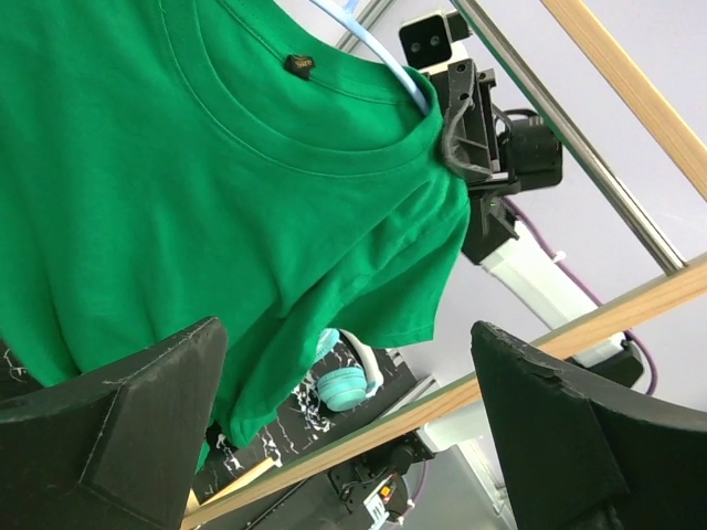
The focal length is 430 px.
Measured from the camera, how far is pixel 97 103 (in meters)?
0.248

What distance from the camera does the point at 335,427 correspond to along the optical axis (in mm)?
736

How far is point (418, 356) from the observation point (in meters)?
1.025

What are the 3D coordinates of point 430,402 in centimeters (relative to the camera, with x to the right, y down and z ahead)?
(5.2, 9.2, 29.5)

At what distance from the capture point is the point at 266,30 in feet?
0.816

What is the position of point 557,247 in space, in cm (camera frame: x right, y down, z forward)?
(38.4, -4.0, 81.3)

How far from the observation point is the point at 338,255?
30.4 cm

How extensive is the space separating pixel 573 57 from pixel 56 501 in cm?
86.3

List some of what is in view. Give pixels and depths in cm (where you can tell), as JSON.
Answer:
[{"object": "hanger", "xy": [381, 50]}, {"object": "shirt", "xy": [199, 178], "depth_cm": 27.5}]

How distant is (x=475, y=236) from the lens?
449 mm

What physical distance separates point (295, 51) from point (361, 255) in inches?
5.48

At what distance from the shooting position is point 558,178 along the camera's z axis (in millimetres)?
430

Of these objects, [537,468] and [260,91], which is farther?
[260,91]

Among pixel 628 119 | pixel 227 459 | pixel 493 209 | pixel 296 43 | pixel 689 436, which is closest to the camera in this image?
pixel 689 436

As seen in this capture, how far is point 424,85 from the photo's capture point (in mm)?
290

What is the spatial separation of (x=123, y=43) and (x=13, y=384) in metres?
0.418

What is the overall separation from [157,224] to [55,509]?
9.63 inches

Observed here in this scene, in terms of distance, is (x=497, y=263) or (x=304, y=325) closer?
(x=304, y=325)
